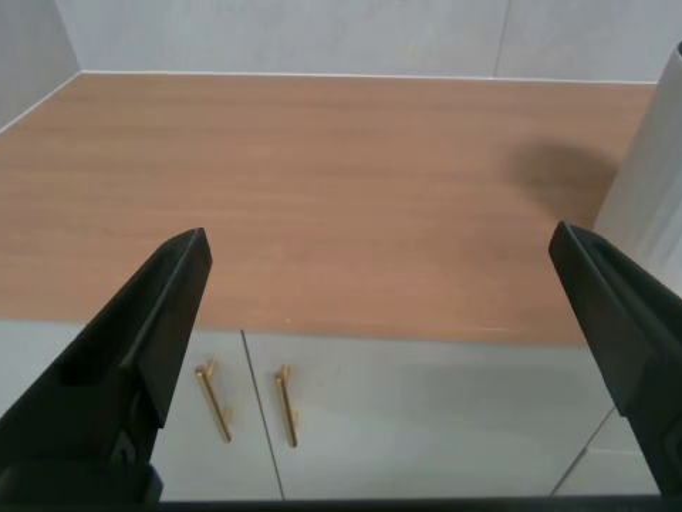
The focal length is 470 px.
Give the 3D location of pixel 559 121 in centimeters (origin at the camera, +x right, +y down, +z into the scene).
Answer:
(35.7, -22.0, 74.2)

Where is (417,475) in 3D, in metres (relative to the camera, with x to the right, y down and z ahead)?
(0.113, 0.326, 0.672)

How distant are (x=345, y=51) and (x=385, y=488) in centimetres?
75.1

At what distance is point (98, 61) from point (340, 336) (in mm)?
784

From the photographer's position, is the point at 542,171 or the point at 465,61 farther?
the point at 465,61

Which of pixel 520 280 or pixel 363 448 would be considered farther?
pixel 363 448

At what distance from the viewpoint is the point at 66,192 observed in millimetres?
567

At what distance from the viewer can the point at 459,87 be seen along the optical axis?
0.84 m

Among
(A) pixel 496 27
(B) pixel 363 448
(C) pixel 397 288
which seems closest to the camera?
(C) pixel 397 288

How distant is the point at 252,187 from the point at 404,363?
0.29 meters

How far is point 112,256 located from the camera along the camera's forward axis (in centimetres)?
47.8

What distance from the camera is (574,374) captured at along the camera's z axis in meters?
0.46

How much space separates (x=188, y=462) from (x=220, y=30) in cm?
72.7

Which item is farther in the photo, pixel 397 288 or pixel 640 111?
pixel 640 111

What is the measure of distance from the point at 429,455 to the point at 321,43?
2.313 feet

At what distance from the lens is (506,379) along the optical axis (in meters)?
0.47

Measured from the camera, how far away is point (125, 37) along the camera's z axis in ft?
2.75

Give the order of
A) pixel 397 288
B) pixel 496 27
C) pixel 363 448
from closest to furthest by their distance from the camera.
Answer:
pixel 397 288 < pixel 363 448 < pixel 496 27

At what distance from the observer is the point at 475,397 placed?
19.55 inches

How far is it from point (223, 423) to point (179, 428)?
0.235 feet

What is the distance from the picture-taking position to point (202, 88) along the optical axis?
0.82 m

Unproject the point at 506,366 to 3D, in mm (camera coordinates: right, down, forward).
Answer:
(164, 109, 449)

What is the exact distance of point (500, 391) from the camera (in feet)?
1.60
